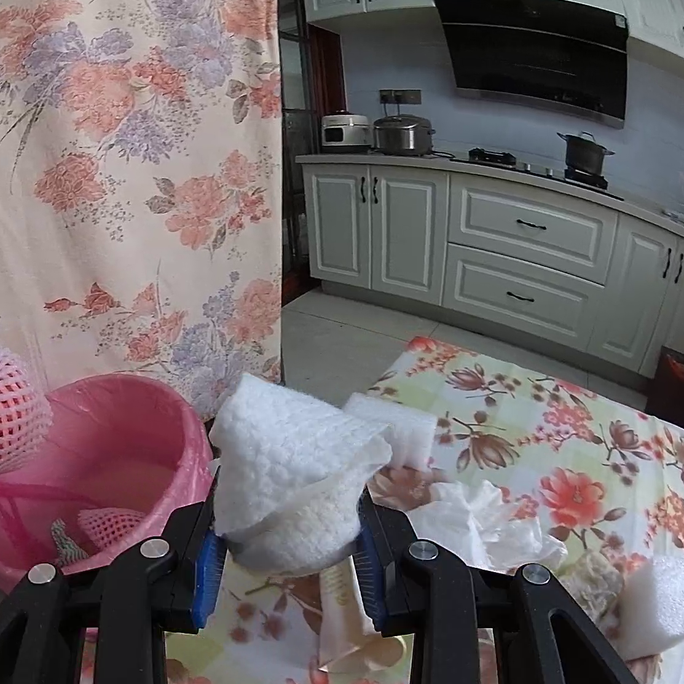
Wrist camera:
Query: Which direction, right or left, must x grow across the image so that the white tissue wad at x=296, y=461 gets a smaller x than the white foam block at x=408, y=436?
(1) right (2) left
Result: (1)
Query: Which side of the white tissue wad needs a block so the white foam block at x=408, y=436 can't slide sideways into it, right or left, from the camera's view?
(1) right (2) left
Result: (1)
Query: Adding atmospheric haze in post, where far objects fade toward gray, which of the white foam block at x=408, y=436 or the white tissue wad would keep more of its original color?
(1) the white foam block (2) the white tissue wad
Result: (2)
